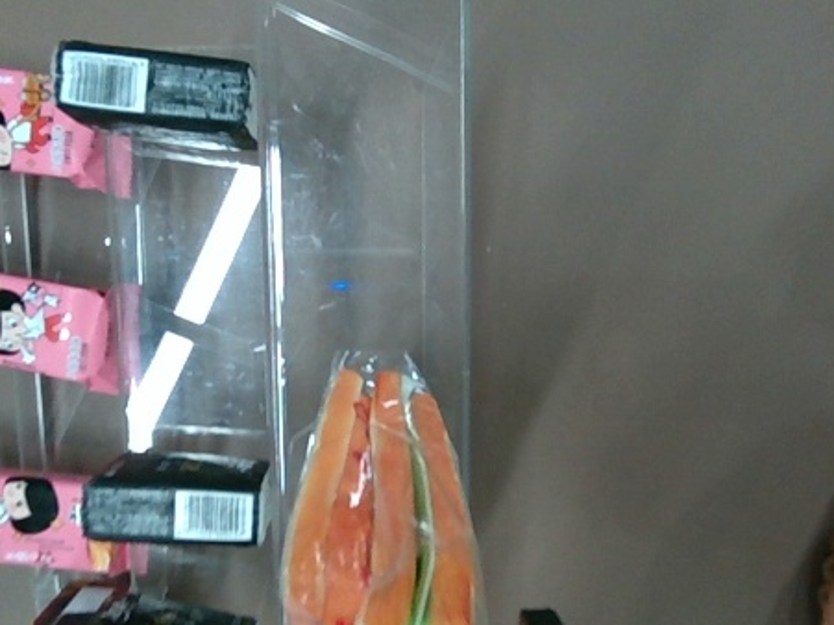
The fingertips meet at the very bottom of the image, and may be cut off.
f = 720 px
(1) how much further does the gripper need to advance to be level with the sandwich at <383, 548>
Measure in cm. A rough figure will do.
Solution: 3
